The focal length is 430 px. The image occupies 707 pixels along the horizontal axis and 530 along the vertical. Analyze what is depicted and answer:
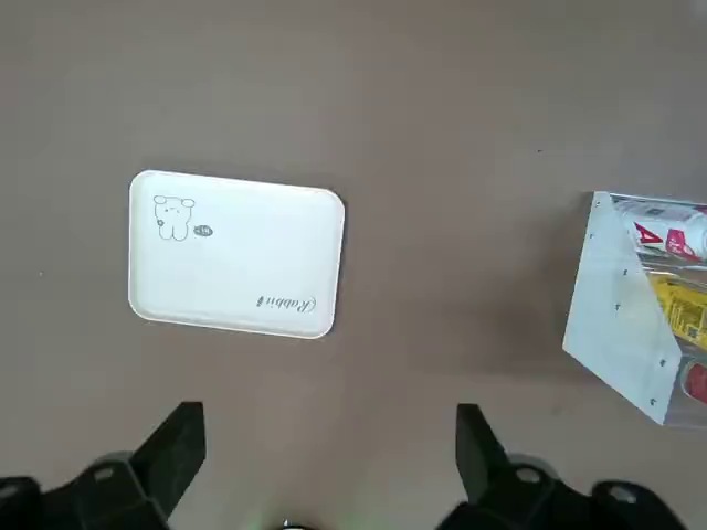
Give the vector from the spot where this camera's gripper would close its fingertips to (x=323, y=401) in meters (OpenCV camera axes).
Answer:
(-0.042, 0.152, 0.510)

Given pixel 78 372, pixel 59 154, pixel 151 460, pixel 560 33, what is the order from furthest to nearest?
pixel 78 372 > pixel 59 154 > pixel 560 33 > pixel 151 460

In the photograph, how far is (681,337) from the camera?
0.43 m

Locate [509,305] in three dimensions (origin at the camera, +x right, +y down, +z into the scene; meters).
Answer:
(0.228, 0.051, 0.632)

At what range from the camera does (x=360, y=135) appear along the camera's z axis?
59.1 centimetres

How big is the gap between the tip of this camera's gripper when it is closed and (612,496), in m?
0.09

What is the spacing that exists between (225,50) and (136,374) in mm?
497

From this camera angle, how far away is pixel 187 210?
2.011ft

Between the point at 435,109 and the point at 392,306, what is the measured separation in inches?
11.12

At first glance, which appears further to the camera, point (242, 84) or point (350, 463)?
point (350, 463)

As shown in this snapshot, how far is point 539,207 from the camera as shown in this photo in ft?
1.98

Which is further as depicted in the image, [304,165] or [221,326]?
[221,326]

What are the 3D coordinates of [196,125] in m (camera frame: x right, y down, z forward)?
(-0.221, -0.203, 0.592)

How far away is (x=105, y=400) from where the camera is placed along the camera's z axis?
2.206ft

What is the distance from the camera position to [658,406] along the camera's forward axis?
0.44m

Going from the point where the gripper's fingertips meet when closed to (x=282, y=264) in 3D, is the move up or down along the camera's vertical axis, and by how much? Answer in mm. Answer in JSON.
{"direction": "up", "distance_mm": 60}

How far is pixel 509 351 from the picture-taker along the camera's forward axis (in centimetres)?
64.5

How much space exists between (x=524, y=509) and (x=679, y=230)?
19.61 inches

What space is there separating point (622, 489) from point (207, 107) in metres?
0.62

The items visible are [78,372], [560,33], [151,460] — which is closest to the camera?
[151,460]

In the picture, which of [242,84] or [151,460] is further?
[242,84]

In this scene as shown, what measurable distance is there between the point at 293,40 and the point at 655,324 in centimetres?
55.7

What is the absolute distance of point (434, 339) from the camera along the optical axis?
64.4 cm

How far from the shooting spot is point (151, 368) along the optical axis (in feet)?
2.17

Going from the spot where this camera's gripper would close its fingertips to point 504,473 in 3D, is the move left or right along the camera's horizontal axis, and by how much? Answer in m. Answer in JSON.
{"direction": "right", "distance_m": 0.044}

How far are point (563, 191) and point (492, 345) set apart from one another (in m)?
0.24

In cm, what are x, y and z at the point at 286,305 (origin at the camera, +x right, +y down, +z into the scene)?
(-10.2, 5.1, 63.5)
